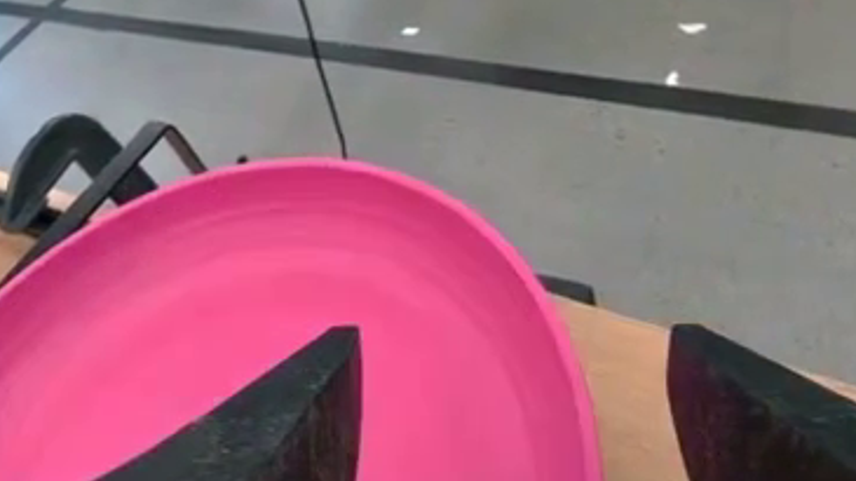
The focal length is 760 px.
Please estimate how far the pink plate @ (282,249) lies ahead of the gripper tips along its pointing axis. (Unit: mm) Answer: To be level with the pink plate @ (282,249), the gripper must still advance 130 mm.
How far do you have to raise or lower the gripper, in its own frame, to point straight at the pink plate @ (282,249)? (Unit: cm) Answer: The gripper's vertical error to the pink plate @ (282,249), expressed in its own frame, is 3.8 cm down.
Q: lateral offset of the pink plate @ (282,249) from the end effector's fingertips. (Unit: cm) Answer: Laterally, the pink plate @ (282,249) lies away from the gripper tips by 6.5 cm left.
